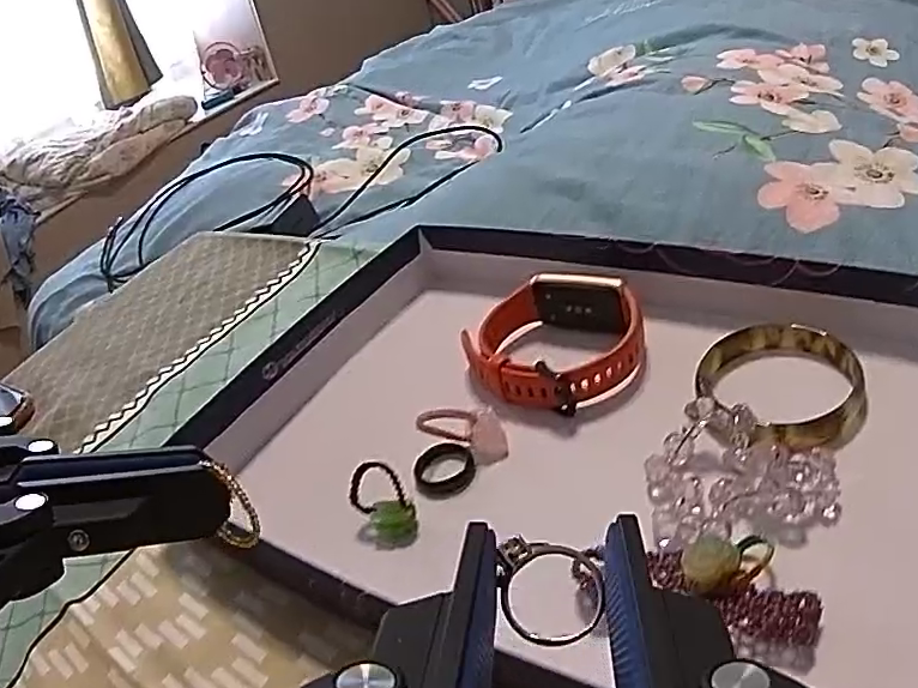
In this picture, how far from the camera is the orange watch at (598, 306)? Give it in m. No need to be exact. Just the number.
0.30

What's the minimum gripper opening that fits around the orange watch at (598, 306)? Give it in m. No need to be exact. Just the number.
0.07

